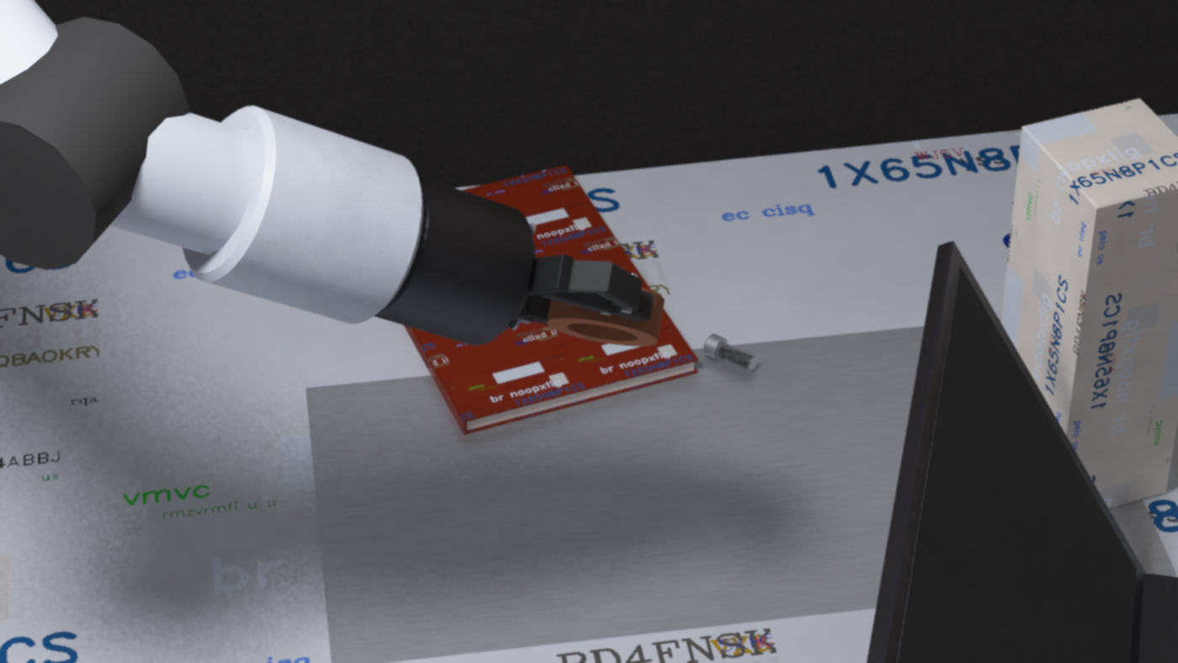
how far away is the box @ [1101, 289] from the camera in this shot
In centimeters, please. -> 124.2cm.
how far away is the bolt @ [728, 352] from the camera in this shot
In centimeters, please. -> 142.9cm.
how far away is the spot at [102, 191] from the camera in this shot
In centimeters, please. -> 100.3cm.
how far away is the spot at [1000, 397] from the camera in this shot
In centimeters, please. -> 118.3cm.
